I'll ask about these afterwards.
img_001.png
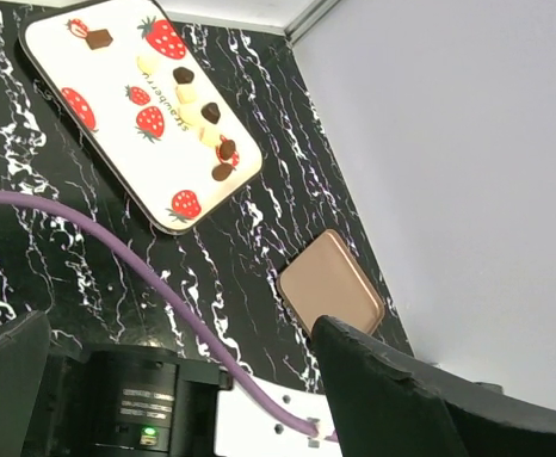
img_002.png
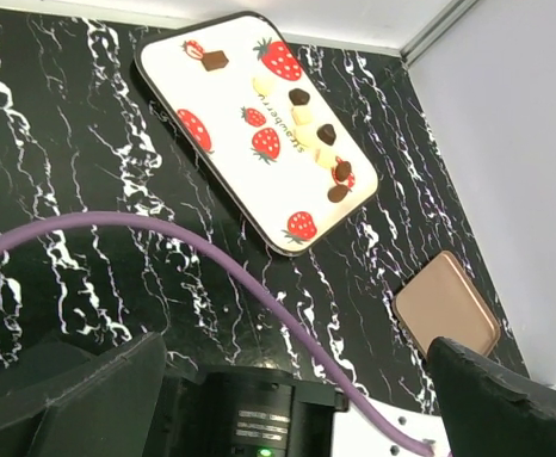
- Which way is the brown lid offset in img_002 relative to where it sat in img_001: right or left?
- right
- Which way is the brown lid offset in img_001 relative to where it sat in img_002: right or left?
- left
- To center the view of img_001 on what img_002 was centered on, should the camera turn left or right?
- left
